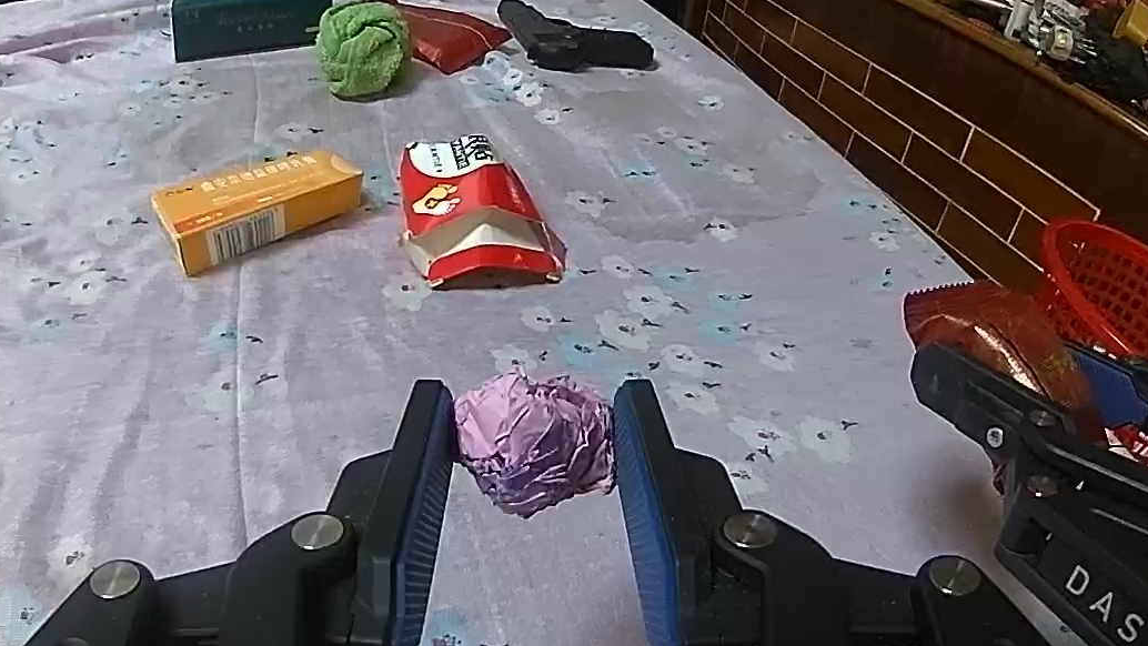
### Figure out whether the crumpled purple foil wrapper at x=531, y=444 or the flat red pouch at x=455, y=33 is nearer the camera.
crumpled purple foil wrapper

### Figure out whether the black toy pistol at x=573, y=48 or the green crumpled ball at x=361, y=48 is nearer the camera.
green crumpled ball

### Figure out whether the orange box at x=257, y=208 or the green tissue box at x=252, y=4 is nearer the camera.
orange box

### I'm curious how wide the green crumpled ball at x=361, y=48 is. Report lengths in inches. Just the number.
2.8

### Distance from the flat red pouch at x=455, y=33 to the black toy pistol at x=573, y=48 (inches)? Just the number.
4.0

